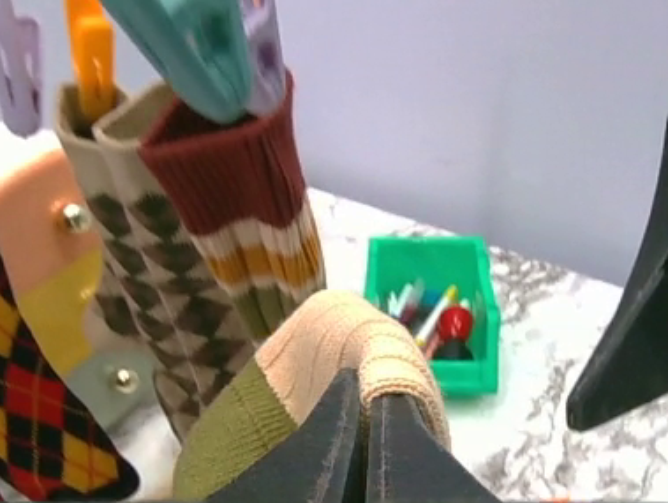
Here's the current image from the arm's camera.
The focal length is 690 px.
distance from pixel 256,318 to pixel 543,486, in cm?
About 36.2 centimetres.

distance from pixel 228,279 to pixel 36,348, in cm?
About 21.3 centimetres.

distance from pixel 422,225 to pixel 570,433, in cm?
About 39.0 centimetres.

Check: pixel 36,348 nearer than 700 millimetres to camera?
Yes.

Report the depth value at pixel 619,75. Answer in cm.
About 71.8 centimetres.

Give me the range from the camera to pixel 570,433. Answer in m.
About 0.582 metres.

